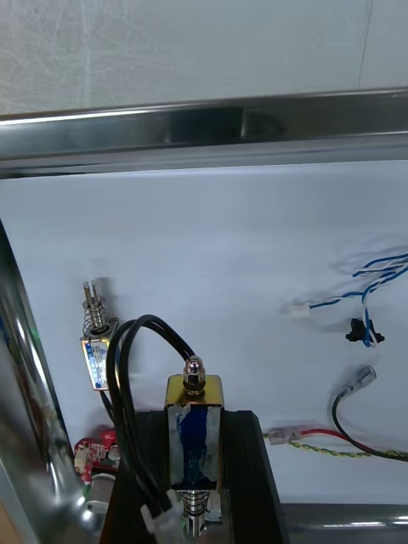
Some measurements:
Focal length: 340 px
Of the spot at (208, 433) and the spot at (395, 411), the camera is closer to the spot at (208, 433).
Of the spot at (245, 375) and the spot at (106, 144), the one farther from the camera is the spot at (245, 375).
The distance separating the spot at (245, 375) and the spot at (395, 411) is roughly 86 mm.
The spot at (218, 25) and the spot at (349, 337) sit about 136 mm from each other.
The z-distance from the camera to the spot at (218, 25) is 110 mm.
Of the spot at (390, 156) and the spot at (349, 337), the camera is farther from the spot at (349, 337).
